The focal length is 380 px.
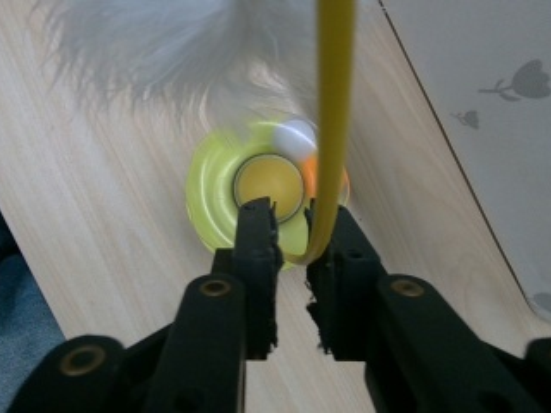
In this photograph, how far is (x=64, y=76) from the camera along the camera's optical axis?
23.0 centimetres

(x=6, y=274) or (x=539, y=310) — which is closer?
(x=539, y=310)

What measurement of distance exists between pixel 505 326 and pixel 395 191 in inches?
4.73

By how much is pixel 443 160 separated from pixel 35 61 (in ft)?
0.905

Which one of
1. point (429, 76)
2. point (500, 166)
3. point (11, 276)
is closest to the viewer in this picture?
point (500, 166)

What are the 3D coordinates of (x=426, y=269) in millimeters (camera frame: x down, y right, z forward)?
(42, 101, 257)

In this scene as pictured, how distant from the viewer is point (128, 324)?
0.229 m

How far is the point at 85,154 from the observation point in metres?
0.230

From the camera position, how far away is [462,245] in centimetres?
26.1

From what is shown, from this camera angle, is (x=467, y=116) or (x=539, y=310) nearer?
(x=467, y=116)

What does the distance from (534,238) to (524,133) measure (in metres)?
0.068

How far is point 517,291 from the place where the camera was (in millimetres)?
265

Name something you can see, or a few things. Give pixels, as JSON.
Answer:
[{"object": "thin yellow stalk", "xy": [334, 104]}, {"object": "soft white feather", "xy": [152, 43]}]

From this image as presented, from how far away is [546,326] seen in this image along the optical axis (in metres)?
0.267

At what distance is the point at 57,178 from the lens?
227 mm

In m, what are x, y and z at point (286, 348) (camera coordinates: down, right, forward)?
(0.092, 0.007, 0.242)

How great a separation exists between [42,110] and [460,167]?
27.9 cm

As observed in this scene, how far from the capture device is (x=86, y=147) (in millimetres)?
230
